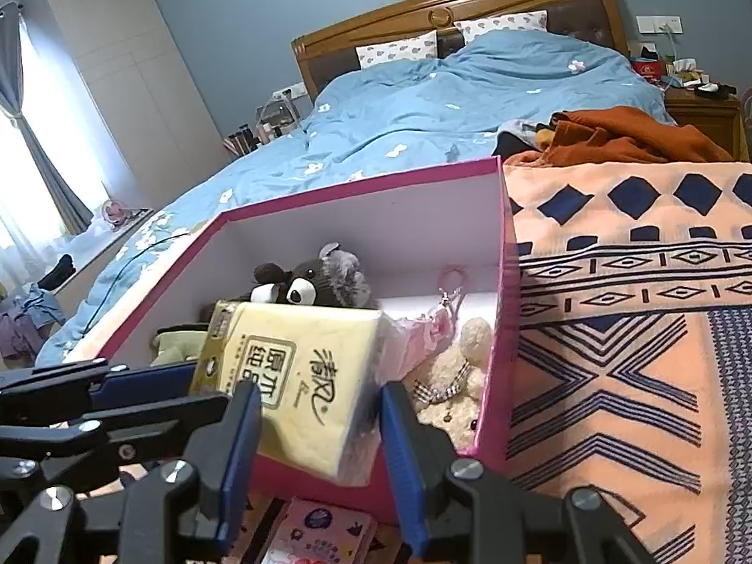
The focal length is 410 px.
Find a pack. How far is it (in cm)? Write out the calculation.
Position in the image: (300, 386)
Endpoints: (273, 457), (313, 305)
Apparent size = sqrt((313 - 273)**2 + (457 - 305)**2) = 157 px
Real size ~ 5.0 cm
Distance = focal length * real size / apparent size = 410 * 5.0 / 157 = 13.1 cm
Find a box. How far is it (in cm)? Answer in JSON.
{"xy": [500, 298], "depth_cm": 17.8}
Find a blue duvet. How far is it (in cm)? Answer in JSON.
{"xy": [467, 104], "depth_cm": 117.0}
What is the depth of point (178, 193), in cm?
262.3
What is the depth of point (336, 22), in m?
1.936
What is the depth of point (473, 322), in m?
0.226
